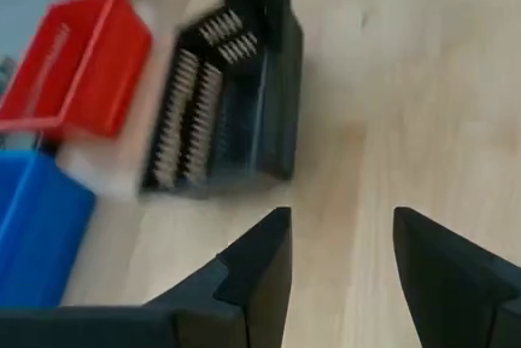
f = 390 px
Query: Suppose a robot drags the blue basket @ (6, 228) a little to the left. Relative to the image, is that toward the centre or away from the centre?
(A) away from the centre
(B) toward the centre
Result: A
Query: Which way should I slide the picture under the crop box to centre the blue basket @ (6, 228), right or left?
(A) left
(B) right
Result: B
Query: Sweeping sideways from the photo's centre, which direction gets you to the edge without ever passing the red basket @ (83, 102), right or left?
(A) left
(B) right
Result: B
